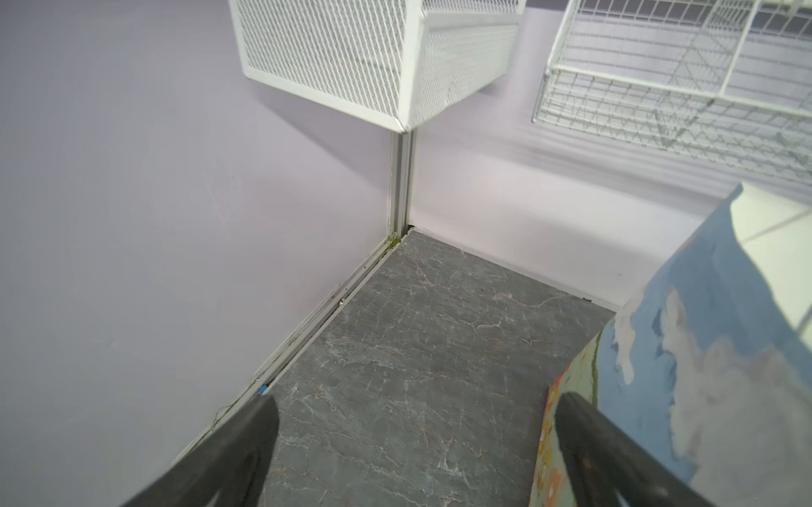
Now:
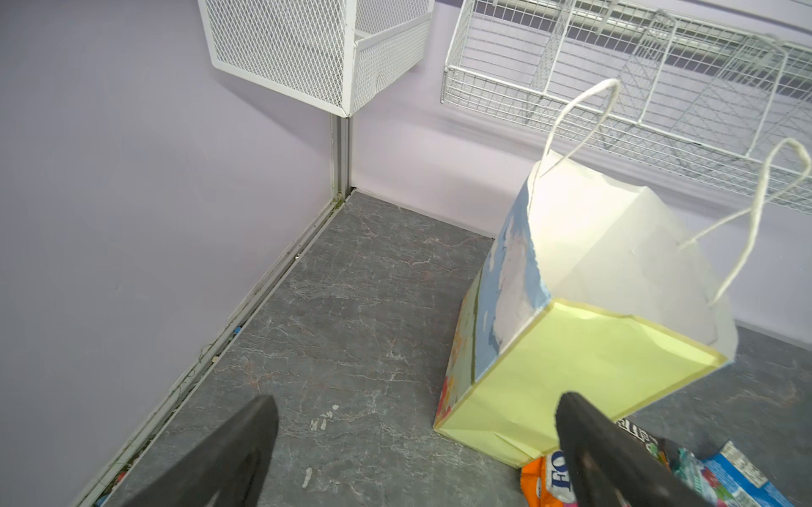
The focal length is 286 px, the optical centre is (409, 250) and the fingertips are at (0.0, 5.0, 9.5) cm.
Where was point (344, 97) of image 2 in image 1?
[402, 102]
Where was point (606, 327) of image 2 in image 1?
out of view
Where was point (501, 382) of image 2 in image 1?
out of view
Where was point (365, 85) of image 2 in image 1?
[433, 88]
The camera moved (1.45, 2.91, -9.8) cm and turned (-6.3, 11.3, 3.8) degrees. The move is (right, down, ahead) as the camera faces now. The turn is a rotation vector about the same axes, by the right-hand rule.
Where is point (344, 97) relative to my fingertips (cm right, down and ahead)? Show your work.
Same point in image 1: (402, 102)
Lens distortion: small, but non-square pixels can throw off triangulation
Depth ≈ 24.9 cm
Right of the camera ≈ -5.6 cm
Down from the camera ≈ -12.5 cm
From the fingertips = (right, down, depth) − fingertips = (-5.6, -12.5, 24.9) − (0.0, 5.0, 9.5) = (-5.6, -17.5, 15.4) cm
Is that point where the fingertips would close? no
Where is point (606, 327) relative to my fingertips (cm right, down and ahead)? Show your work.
Same point in image 1: out of view, so can't triangulate
Depth ≈ 17.4 cm
Right of the camera ≈ 12.0 cm
Down from the camera ≈ 4.4 cm
From the fingertips = (right, down, depth) − fingertips = (12.0, 4.4, 17.4) − (0.0, 5.0, 9.5) = (12.0, -0.6, 7.9) cm
Is that point where the fingertips would close? no
